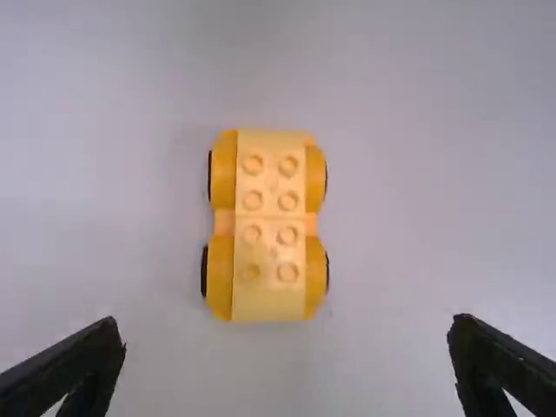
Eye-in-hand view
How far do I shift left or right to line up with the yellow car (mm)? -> left: 7
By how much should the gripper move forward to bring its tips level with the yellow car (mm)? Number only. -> 64
